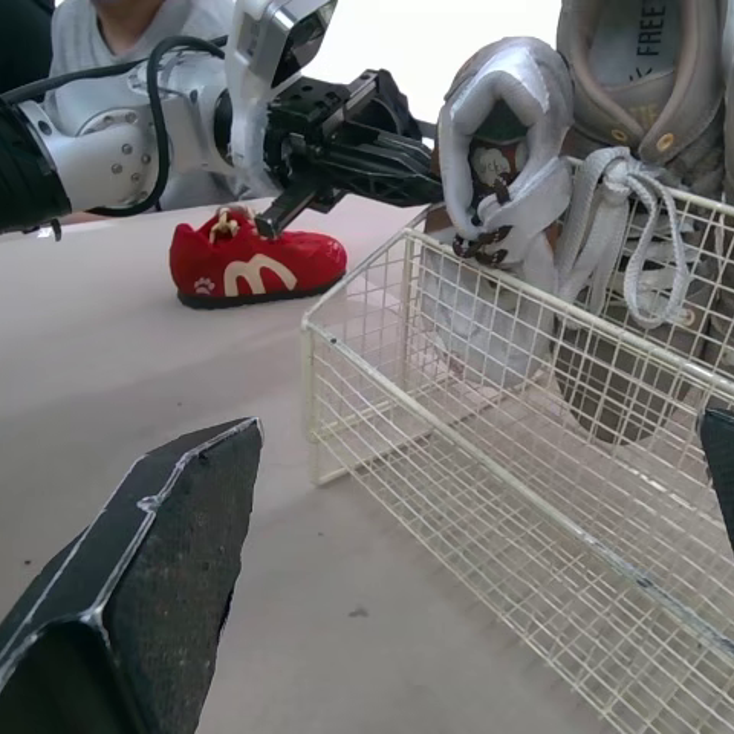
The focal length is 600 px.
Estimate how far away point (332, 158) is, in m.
0.309
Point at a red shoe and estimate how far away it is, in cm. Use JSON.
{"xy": [225, 266], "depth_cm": 50.1}
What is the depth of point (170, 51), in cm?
33.8
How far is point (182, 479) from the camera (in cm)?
7.3
